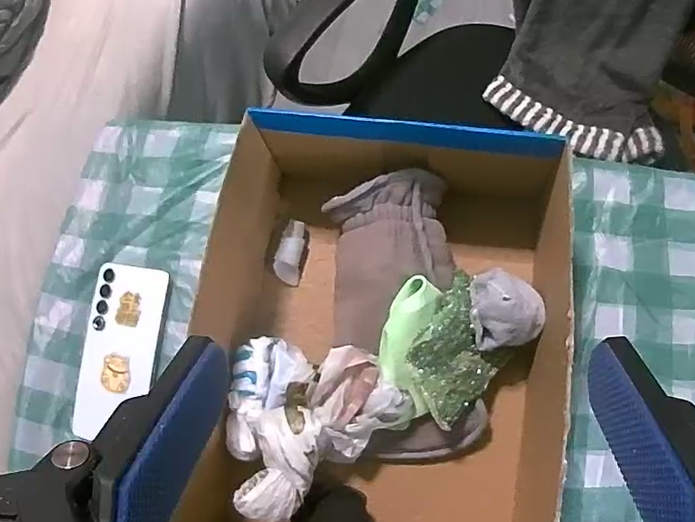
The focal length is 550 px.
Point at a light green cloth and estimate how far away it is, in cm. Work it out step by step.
Pixel: (415, 303)
Opposite edges: (402, 390), (416, 275)
Size in pixels = √((416 − 402)² + (390 − 275)²) = 116 px
Physical size ≈ 7.7 cm
Distance = focal length × physical size / size in pixels = 550 × 7.7 / 116 = 36.5 cm
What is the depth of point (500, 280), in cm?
36.6
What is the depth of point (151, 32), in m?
0.892
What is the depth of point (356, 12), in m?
1.460
